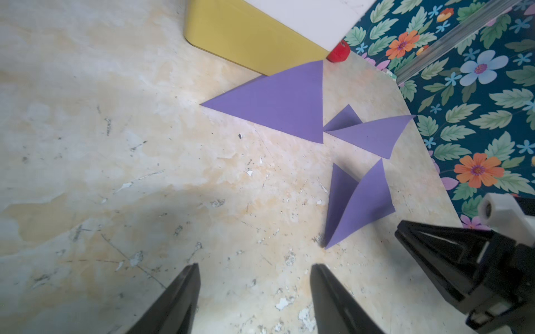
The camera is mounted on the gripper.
What is the Euclidean distance from the gripper fingertips to the purple paper at (359, 202)? Answer in inches. Digits only.
8.5
